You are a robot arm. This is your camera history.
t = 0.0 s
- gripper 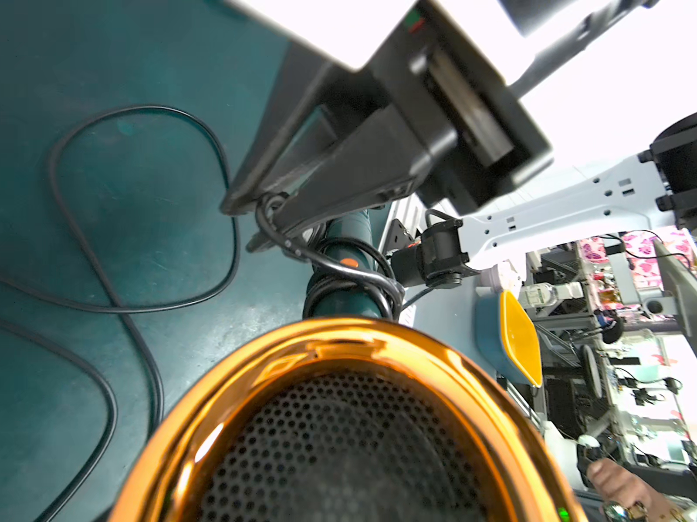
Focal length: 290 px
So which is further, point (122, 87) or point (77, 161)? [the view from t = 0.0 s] Point (122, 87) is further away.
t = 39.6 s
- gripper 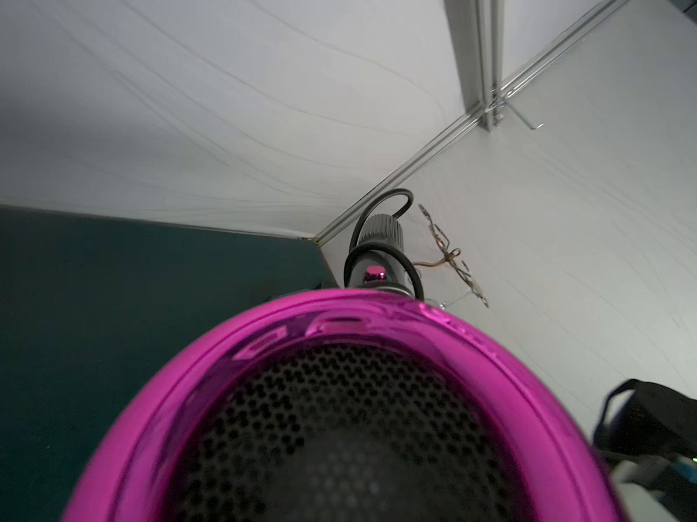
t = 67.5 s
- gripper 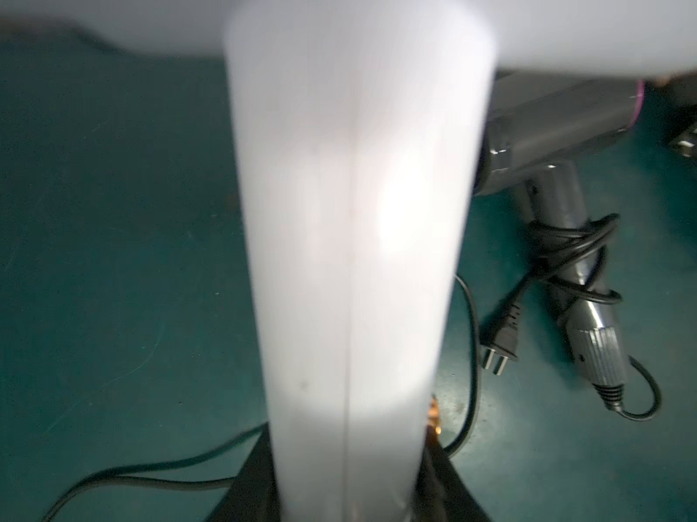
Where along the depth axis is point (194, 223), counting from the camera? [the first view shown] 29.0 cm, roughly.
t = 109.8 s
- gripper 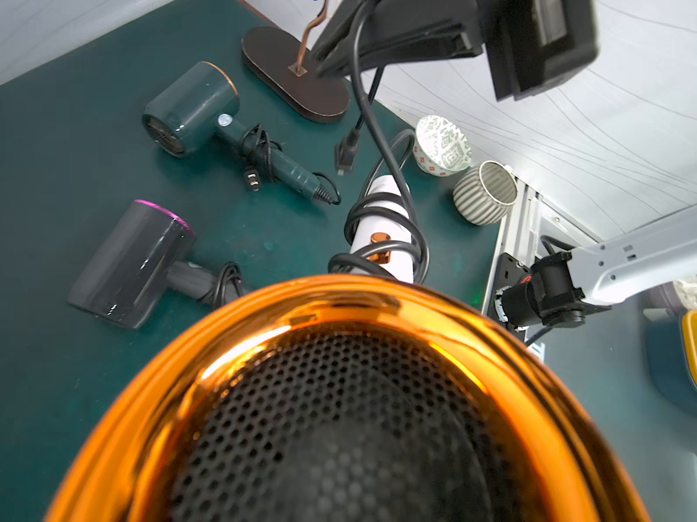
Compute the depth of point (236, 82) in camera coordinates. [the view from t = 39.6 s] Close to 35.6 cm.
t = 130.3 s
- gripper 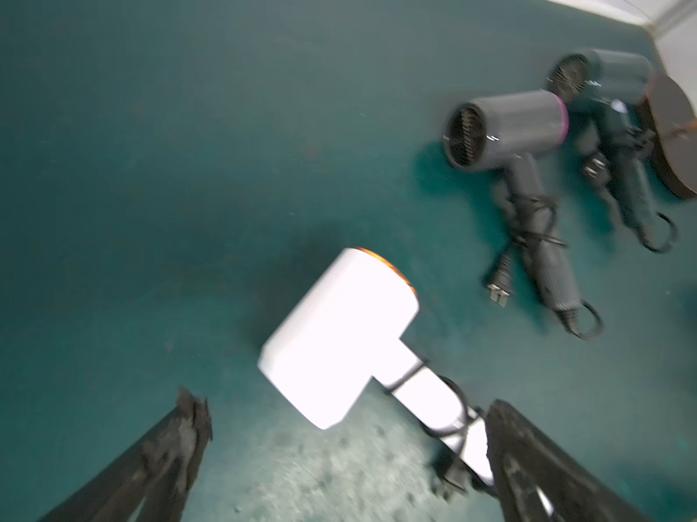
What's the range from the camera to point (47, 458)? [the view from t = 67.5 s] Around 20.9 cm.
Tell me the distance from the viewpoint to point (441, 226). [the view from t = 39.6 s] Around 80.2 cm.
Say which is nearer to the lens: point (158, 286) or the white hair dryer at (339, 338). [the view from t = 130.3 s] The white hair dryer at (339, 338), it seems.
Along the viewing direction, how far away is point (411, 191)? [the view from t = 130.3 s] Maybe 32.7 cm.
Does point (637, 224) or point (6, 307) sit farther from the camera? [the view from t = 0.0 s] I'd go with point (637, 224).
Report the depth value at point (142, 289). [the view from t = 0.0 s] Somewhere near 24.7 cm.
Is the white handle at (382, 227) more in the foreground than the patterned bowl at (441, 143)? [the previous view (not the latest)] yes
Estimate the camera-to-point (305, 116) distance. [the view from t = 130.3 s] I'd say 30.8 cm.
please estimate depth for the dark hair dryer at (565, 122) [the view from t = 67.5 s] Its depth is about 18.1 cm.
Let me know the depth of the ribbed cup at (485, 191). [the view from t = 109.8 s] Its depth is about 48.4 cm.
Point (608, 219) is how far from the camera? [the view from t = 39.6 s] Looks like 64.5 cm.
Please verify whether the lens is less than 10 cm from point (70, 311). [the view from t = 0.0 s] no
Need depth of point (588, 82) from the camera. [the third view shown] I'd estimate 18.2 cm.
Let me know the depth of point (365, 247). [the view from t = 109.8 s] 19.3 cm.
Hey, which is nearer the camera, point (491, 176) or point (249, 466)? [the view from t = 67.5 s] Looks like point (249, 466).
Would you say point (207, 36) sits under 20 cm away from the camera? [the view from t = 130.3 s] no
